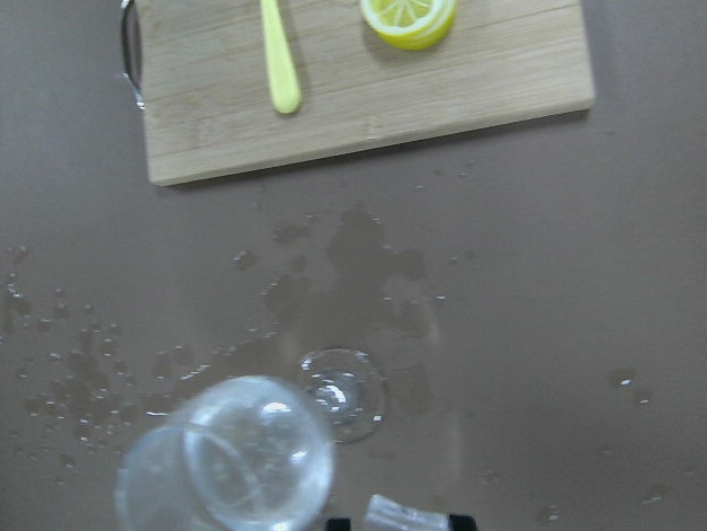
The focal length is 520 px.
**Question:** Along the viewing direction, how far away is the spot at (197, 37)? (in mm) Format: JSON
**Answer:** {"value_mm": 417}

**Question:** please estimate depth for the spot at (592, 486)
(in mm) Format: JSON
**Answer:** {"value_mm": 344}

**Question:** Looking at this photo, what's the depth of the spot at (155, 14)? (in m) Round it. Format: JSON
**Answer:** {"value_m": 0.43}

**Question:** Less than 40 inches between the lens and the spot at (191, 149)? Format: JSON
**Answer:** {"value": true}

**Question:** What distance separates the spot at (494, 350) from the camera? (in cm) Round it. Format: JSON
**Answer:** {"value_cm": 36}

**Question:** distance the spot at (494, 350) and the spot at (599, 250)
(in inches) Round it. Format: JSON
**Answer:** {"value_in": 4}

